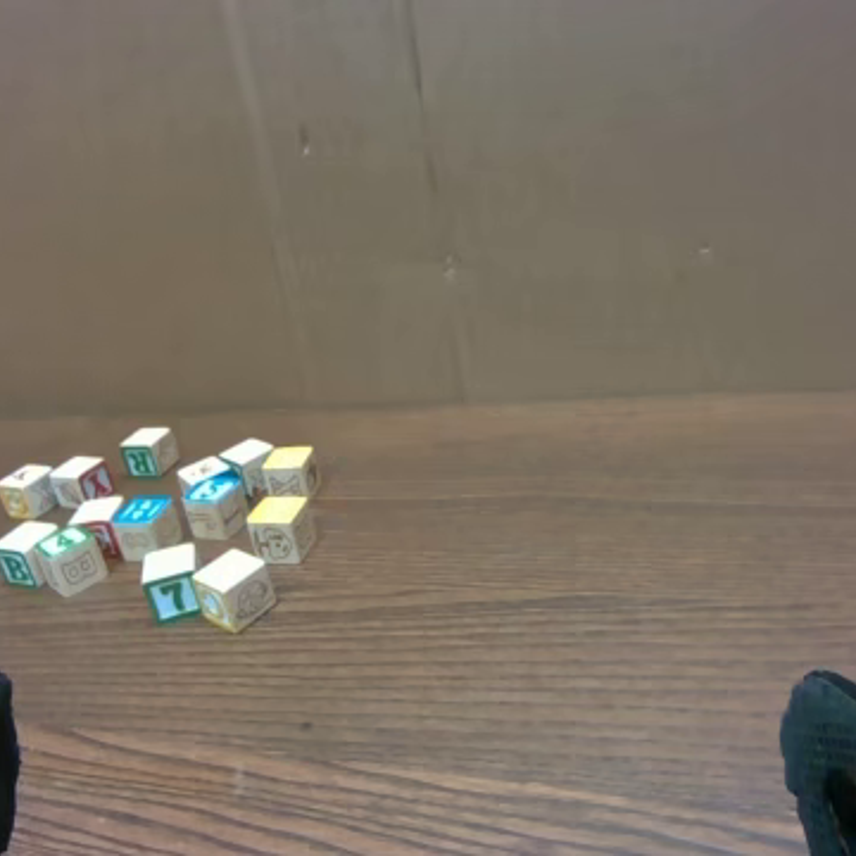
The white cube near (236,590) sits 411mm from the camera.
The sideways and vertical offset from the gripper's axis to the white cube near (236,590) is 97mm to the left and 180mm down.
